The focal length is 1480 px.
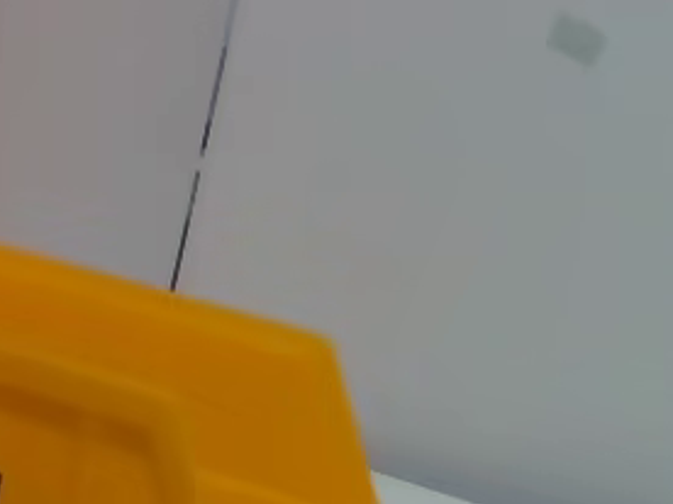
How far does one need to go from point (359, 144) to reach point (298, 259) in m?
0.076

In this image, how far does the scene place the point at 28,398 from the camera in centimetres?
41.6

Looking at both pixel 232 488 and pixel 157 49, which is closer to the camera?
pixel 232 488

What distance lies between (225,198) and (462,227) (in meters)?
0.140

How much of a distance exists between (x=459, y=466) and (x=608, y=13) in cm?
27.2

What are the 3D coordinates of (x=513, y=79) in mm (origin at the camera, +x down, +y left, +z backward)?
(-97, -99, -829)

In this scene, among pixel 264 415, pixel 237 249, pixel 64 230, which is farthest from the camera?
pixel 237 249

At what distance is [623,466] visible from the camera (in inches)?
32.75

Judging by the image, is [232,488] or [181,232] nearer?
[232,488]

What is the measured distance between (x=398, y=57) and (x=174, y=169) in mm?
142

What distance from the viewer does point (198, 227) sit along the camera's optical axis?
882mm

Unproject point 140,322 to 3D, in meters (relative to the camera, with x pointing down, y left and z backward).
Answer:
(0.026, 0.070, -0.545)

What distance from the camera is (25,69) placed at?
0.713m

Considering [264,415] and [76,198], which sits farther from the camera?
[76,198]

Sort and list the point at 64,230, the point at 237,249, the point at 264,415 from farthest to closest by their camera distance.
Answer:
1. the point at 237,249
2. the point at 64,230
3. the point at 264,415

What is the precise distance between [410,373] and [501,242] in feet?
0.307

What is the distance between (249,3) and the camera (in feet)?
2.830

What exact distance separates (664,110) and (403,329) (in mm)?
194

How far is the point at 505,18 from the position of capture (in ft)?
2.715

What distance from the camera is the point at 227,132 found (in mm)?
872

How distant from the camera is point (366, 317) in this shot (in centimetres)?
86.2

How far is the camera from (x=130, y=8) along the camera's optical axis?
2.529 feet

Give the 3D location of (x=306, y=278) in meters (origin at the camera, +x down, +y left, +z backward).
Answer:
(0.016, 0.018, -0.868)
